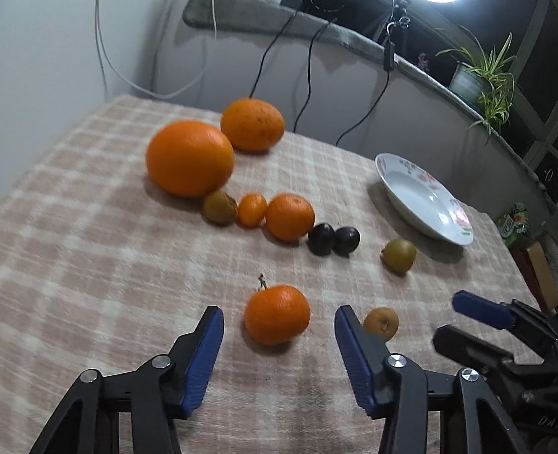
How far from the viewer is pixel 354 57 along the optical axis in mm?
424

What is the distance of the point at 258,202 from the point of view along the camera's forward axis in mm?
205

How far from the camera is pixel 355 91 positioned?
481 millimetres

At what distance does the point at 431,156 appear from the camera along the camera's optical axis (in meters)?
0.582

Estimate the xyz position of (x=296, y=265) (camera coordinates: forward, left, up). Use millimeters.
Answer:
(192, -13, -29)

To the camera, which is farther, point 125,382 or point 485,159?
point 485,159

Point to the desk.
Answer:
[53,226]

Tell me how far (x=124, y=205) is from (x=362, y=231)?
222mm

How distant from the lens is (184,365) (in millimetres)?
72

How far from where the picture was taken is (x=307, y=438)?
104 mm

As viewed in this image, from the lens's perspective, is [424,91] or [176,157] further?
[424,91]

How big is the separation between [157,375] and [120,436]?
67mm

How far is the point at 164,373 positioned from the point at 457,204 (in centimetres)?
42.7

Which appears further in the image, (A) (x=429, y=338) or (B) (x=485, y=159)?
(B) (x=485, y=159)

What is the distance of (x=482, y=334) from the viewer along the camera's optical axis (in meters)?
0.203

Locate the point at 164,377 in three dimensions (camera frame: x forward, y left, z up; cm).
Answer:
(6.5, 3.6, -4.7)

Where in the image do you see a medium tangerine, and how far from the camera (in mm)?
(290, 216), 193 mm

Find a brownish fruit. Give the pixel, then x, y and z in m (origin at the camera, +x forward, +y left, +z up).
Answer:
[219,207], at (0.190, 0.044, 0.015)

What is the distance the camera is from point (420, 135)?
0.542m

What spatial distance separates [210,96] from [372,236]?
0.440 metres

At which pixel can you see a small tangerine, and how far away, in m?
(277, 313), 0.126 m
